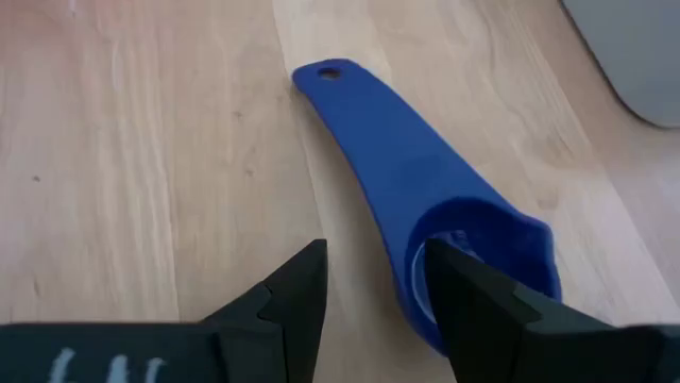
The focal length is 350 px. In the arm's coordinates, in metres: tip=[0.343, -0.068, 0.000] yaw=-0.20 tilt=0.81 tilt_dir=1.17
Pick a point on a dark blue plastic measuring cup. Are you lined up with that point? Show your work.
Dark blue plastic measuring cup: pixel (446, 230)
Where the gripper would land if lowered vertically: (367, 259)
Offset right in the picture: about 0.026 m
Offset up in the picture: about 0.009 m
Picture right, in the arm's axes = (cos(yaw), sin(yaw)) = (cos(-0.20), sin(-0.20)) = (0.980, -0.199)
Picture up, in the arm's axes = (-sin(yaw), cos(yaw)) = (0.199, 0.980)
Move = offset right * picture right + offset up * picture up = 0.026 * (0.980, -0.199) + 0.009 * (0.199, 0.980) = (0.027, 0.004) m
Target = tip + move = (0.343, -0.068) + (0.027, 0.004) = (0.370, -0.064) m
Length of the move = sqrt(0.027^2 + 0.004^2) = 0.027 m
Lined up (within 0.02 m)? 0.027 >= 0.02, so no
